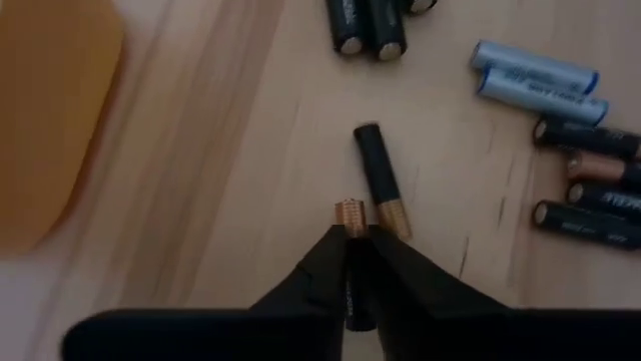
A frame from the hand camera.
Aligning the fingers with the silvery-blue battery at pixel (x=559, y=74), as seen in the wrist camera, takes a vertical move of 0.05 m up.
The arm's lateral step to align the jaws with the silvery-blue battery at pixel (x=559, y=74) is 0.07 m right.
The black Duracell battery at pixel (x=604, y=229) lies roughly 0.08 m from the fingertips.
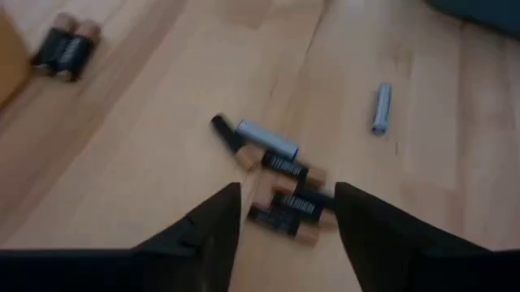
The arm's lateral step to align the jaws with the silvery-blue battery at pixel (x=249, y=130) is 0.02 m left.
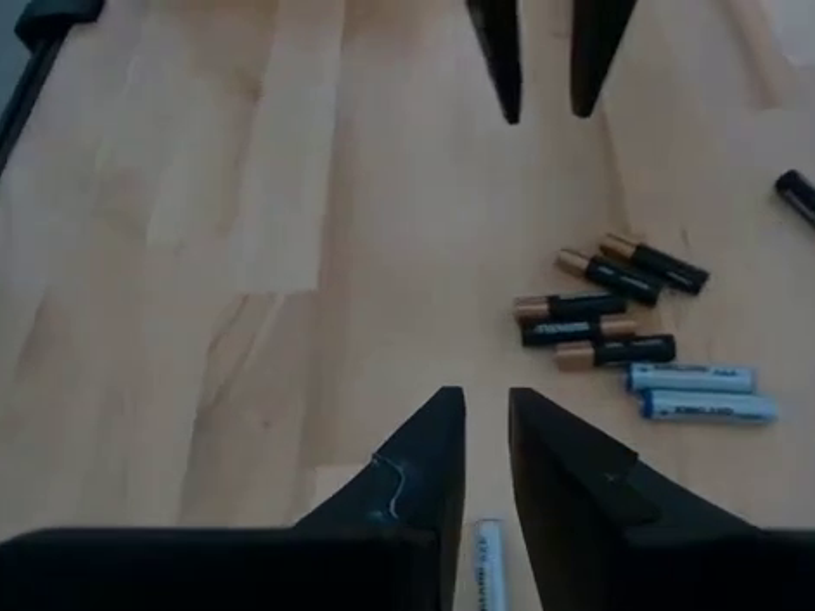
The arm's lateral step to align the jaws with the silvery-blue battery at pixel (x=731, y=379) is 0.10 m right.
